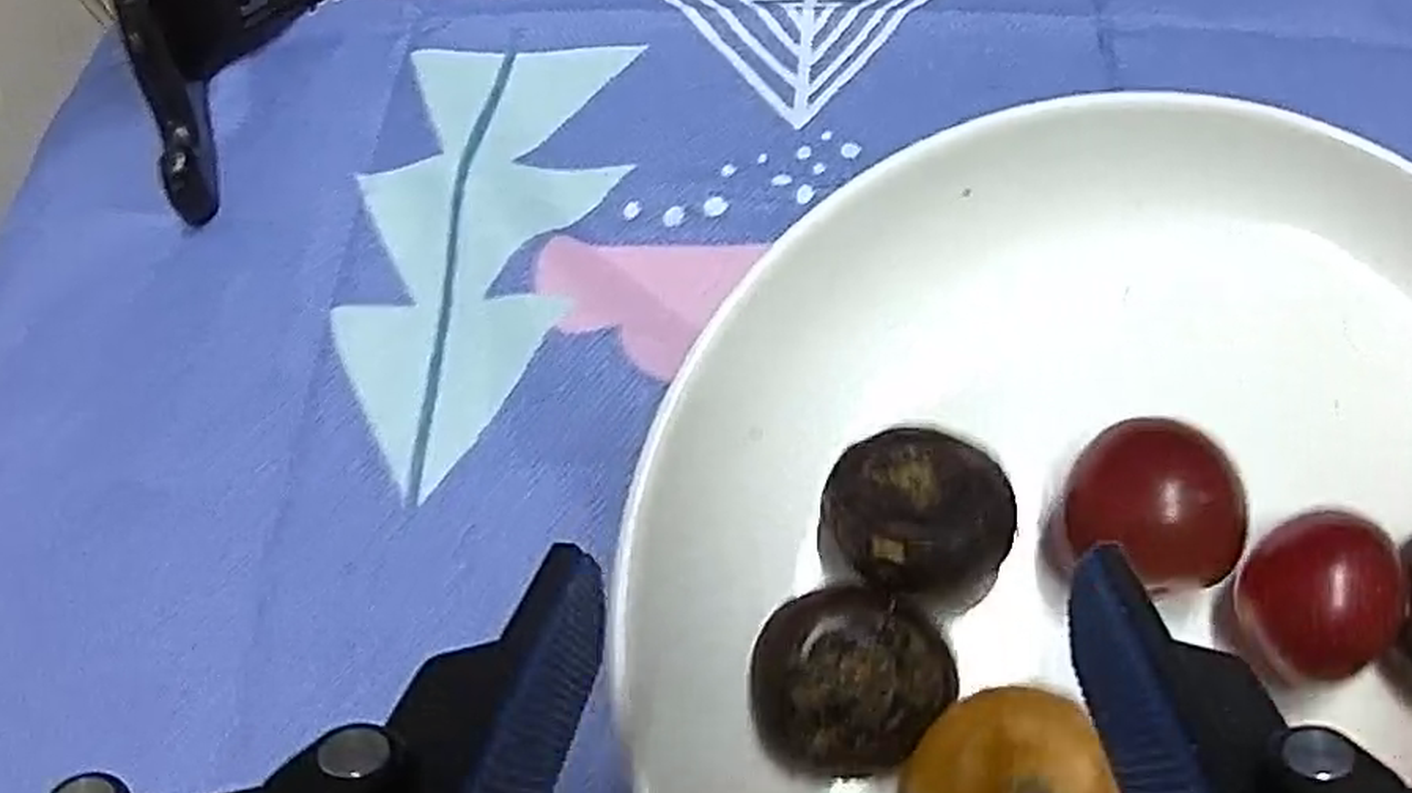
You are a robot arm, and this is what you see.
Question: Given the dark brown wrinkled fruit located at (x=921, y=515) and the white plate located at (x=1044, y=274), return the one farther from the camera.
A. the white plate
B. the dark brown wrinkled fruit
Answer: A

